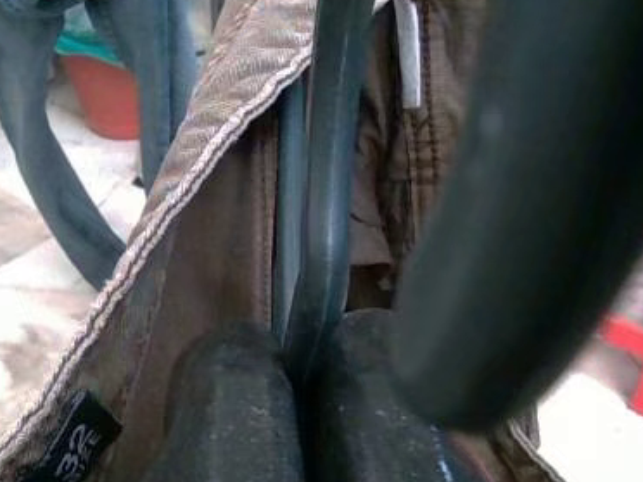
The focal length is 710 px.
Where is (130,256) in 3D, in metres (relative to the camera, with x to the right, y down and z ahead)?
(-0.028, 0.002, 0.100)

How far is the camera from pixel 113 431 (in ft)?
0.317

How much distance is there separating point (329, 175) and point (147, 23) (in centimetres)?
61.0

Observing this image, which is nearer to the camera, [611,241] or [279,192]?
[611,241]

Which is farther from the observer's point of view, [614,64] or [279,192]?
[279,192]

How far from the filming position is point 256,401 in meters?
0.067

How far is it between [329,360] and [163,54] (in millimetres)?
624

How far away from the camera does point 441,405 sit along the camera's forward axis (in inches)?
2.48

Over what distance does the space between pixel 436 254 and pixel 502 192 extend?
10mm

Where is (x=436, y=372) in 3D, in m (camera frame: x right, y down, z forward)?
(0.010, 0.012, 0.062)

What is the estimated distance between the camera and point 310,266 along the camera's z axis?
0.287ft

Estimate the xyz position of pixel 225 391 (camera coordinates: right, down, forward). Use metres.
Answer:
(-0.010, 0.015, 0.068)

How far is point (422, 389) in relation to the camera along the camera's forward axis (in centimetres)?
6.4

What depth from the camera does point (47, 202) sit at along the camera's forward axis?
3.129 feet

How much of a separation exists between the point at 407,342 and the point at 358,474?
13 millimetres

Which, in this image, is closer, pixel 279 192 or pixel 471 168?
pixel 471 168

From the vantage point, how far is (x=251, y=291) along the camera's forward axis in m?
0.118

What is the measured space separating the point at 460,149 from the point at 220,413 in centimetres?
3.3

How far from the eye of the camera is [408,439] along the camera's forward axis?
65mm

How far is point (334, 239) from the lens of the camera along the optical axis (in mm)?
88

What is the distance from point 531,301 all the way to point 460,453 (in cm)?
2.1
